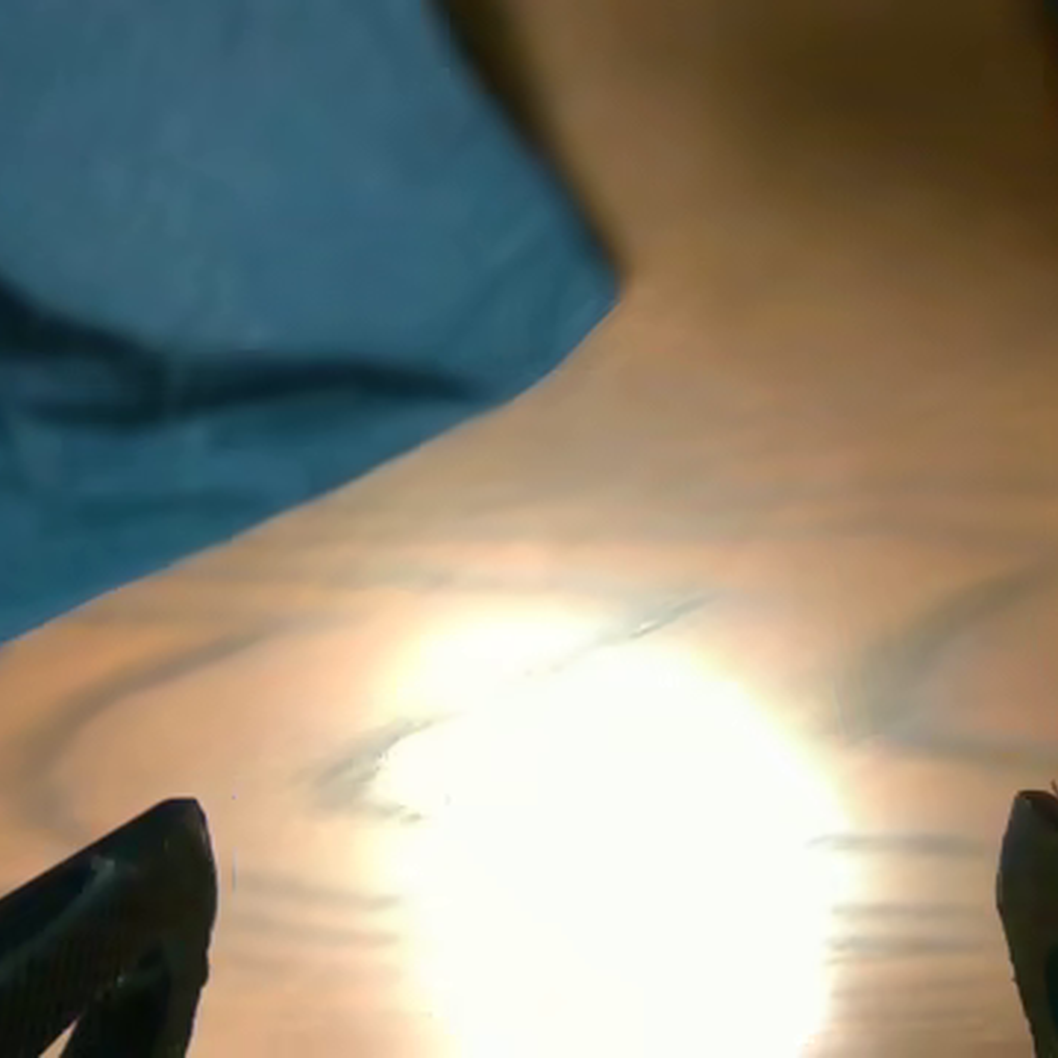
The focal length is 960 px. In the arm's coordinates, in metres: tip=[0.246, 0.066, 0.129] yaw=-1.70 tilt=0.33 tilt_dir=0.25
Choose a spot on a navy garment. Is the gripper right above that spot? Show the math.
Navy garment: at (121, 254)
Where the gripper would land: (678, 597)
Gap right in the image ≈ -0.143 m
Gap up in the image ≈ 0.085 m
Image right, in the arm's axes = (cos(yaw), sin(yaw)) = (cos(-1.70), sin(-1.70)) = (-0.129, -0.992)
Image up, in the arm's axes = (-sin(yaw), cos(yaw)) = (0.992, -0.129)
Move = gap right * image right + gap up * image up = -0.143 * (-0.129, -0.992) + 0.085 * (0.992, -0.129) = (0.103, 0.131) m
Target = tip + move = (0.246, 0.066) + (0.103, 0.131) = (0.349, 0.197) m
Length of the move = sqrt(0.103^2 + 0.131^2) = 0.167 m
Lined up (within 0.02 m)? 0.167 >= 0.02, so no
